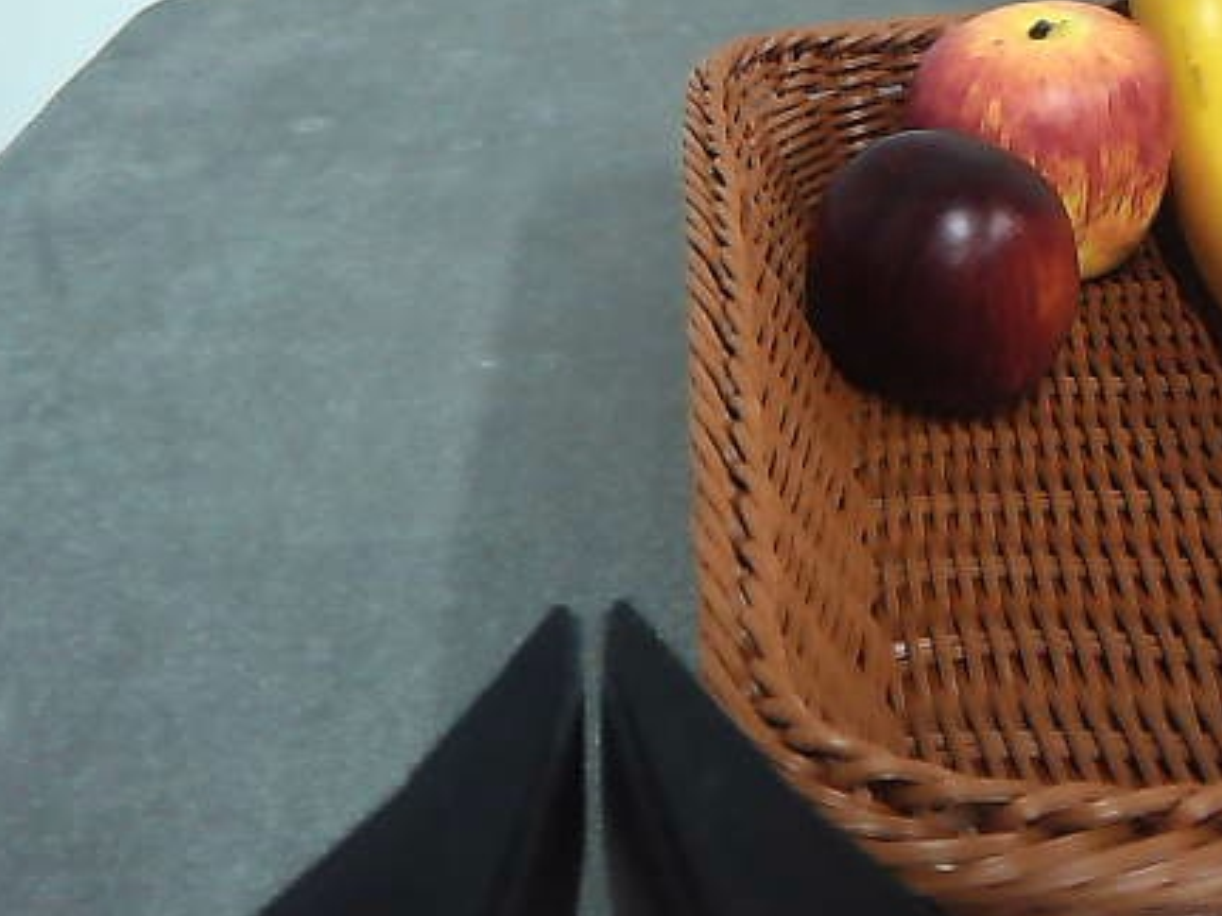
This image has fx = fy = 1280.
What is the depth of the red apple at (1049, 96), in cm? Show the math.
Actual span: about 7.0 cm
Edges: (965, 20), (1163, 198)
Span in the image = sqrt((1163 - 965)^2 + (198 - 20)^2) = 266 px
Depth = focal length * actual span / span in the image = 1280 * 7.0 / 266 = 33.7 cm
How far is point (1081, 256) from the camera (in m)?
0.340
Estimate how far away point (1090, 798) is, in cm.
16.6
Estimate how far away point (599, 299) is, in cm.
39.7
